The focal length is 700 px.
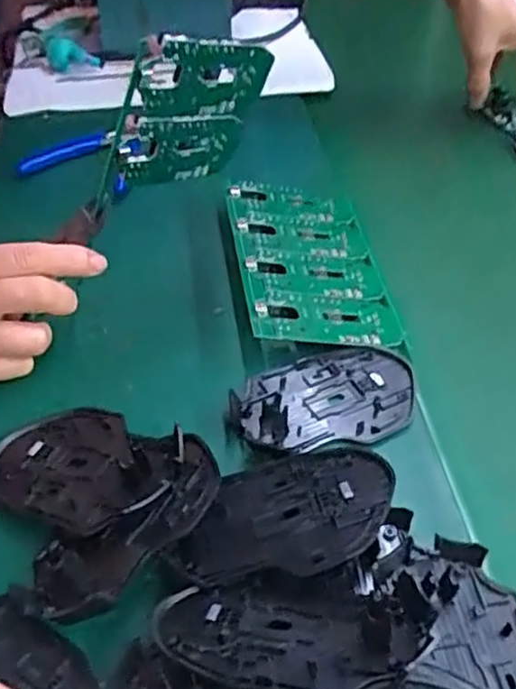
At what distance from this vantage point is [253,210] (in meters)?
0.536

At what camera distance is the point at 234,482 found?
1.195ft

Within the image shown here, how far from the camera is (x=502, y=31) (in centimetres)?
64.2

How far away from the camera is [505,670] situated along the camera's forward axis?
289 mm

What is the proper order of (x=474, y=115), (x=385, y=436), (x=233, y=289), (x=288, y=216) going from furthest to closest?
(x=474, y=115), (x=288, y=216), (x=233, y=289), (x=385, y=436)

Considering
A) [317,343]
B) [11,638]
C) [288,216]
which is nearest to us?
[11,638]

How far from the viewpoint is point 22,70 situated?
0.784 m

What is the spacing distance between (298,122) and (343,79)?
0.068m

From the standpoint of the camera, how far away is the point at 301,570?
31.2 cm

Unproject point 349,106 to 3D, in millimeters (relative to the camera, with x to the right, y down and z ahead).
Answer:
(97, -248, 752)

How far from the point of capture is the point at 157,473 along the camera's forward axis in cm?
34.6

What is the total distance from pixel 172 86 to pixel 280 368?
0.562 feet

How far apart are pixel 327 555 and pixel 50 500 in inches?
5.61

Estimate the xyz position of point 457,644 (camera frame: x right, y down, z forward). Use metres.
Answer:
(0.088, 0.132, 0.296)

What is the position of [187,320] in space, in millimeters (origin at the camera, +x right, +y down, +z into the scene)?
(-48, -16, 480)

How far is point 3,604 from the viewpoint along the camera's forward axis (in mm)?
319

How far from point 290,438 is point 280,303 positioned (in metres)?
0.106

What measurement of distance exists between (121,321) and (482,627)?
0.292m

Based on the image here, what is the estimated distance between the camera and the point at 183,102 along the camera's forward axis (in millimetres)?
415

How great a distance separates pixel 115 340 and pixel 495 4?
445 mm

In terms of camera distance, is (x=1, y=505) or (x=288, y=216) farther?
(x=288, y=216)

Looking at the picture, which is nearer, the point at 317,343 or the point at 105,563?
the point at 105,563

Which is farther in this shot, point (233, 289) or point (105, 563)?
point (233, 289)
